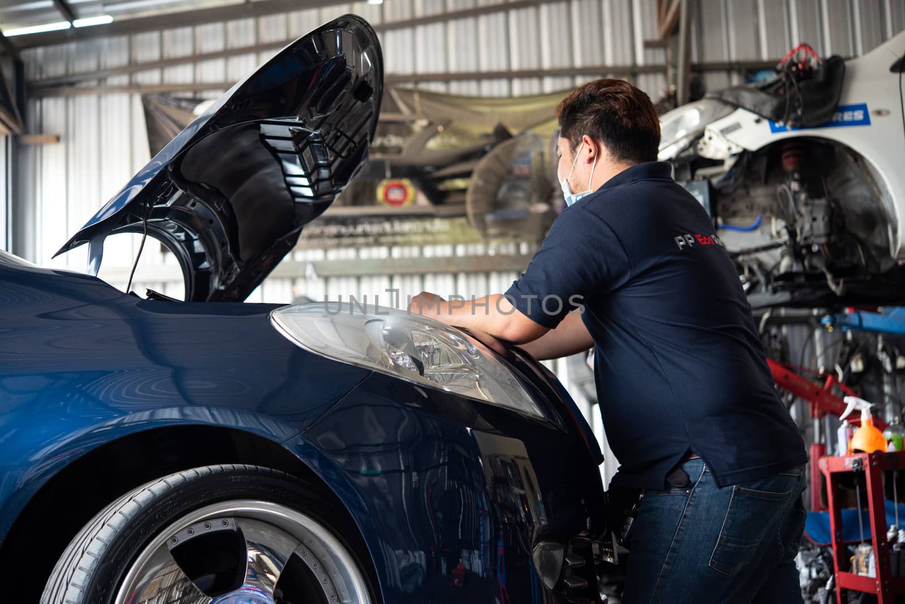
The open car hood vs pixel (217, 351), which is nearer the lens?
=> Pixel (217, 351).
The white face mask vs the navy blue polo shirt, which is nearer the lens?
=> The navy blue polo shirt.
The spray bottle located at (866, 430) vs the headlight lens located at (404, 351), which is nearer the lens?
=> The headlight lens.
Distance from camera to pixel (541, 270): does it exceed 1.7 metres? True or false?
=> True.
